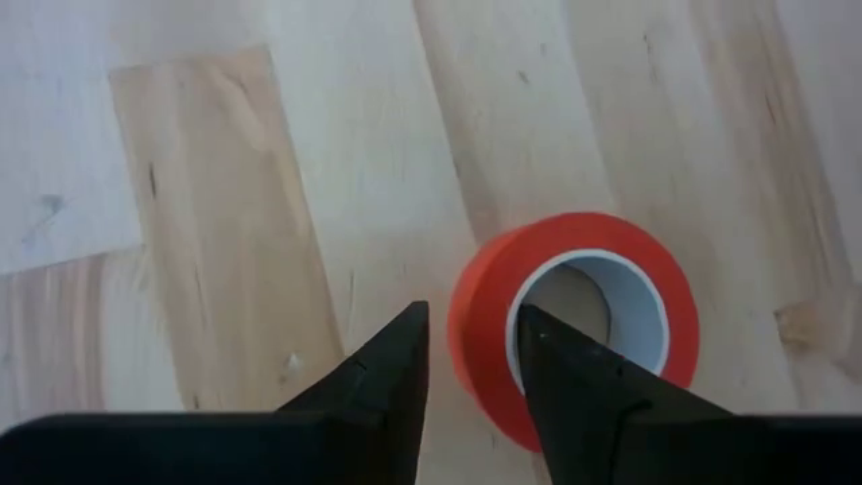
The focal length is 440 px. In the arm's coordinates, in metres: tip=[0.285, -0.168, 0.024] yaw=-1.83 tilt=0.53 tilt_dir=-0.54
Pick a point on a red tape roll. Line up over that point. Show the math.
Red tape roll: pixel (590, 241)
Spot straight below the gripper: (474, 323)
Offset right in the picture ≈ 0.031 m
Offset up in the picture ≈ 0.022 m
Picture right, in the arm's axes = (cos(yaw), sin(yaw)) = (cos(-1.83), sin(-1.83)) = (-0.256, -0.967)
Picture up, in the arm's axes = (-sin(yaw), cos(yaw)) = (0.967, -0.256)
Move = offset right × picture right + offset up × picture up = 0.031 × (-0.256, -0.967) + 0.022 × (0.967, -0.256) = (0.013, -0.036) m
Goal = tip + move = (0.285, -0.168) + (0.013, -0.036) = (0.298, -0.204) m
Distance to move = √(0.013² + (-0.036)²) = 0.038 m
Lined up already (within 0.02 m)? 0.038 ≥ 0.02, so no
